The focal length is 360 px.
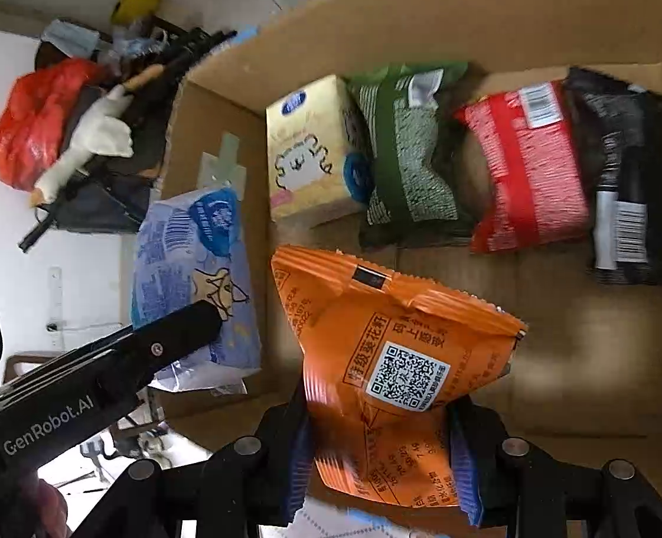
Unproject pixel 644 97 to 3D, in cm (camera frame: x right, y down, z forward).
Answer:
(16.0, -9.5, 12.2)

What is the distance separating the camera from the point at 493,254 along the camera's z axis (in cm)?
20.0

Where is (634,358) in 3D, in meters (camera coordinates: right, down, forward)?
(0.166, 0.049, 0.145)

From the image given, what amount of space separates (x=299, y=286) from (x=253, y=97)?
21.7 centimetres

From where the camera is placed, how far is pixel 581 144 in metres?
0.146

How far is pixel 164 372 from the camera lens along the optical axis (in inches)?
6.13

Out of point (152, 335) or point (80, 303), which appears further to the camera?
point (80, 303)

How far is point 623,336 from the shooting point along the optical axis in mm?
151

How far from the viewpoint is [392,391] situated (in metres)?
0.086

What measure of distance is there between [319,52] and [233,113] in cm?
9.6

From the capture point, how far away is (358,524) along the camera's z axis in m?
0.257

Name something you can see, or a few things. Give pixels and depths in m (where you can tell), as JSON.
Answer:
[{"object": "orange snack bag", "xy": [388, 355], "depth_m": 0.086}, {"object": "blue pack", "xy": [193, 284], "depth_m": 0.164}, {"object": "green bag", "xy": [413, 159], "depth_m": 0.185}, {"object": "red bag", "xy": [40, 118]}, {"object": "black bag", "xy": [636, 177], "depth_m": 0.127}, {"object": "yellow tissue pack", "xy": [312, 155], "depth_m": 0.221}]

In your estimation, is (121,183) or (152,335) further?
(121,183)

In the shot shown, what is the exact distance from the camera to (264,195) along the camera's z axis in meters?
0.302

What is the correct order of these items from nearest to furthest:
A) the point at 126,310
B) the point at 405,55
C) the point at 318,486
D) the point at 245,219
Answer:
the point at 318,486, the point at 405,55, the point at 245,219, the point at 126,310

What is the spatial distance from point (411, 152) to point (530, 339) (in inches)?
4.95

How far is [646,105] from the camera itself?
0.121 meters

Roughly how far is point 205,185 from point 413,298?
215 millimetres
